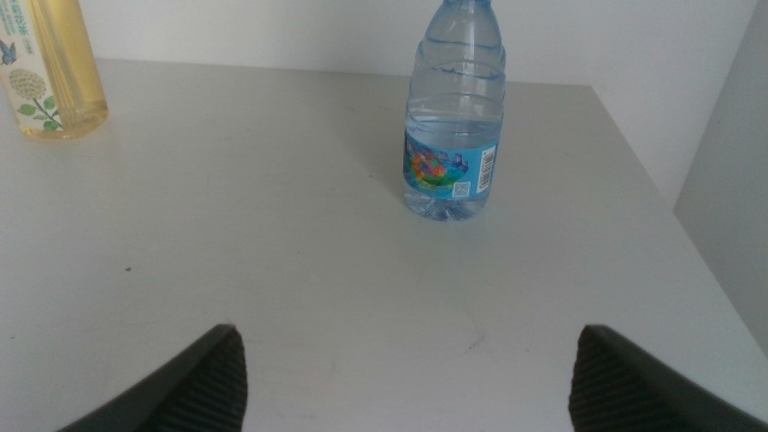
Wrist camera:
How far to the left or right of where the gripper is pointing is the tea bottle located at (49, 66)?
A) 27.0 centimeters to the left
B) 27.0 centimeters to the right
A) 27.0 centimeters to the left
How far must the jaws travel forward to reach the level of the tea bottle located at (49, 66)?
A) 19.8 centimeters
B) 34.0 centimeters
C) 11.5 centimeters
B) 34.0 centimeters
How much should the hand move up or down, in its own frame, to line up with the tea bottle located at (49, 66)?
A) 3.2 centimeters up
B) 3.2 centimeters down
A) 3.2 centimeters up
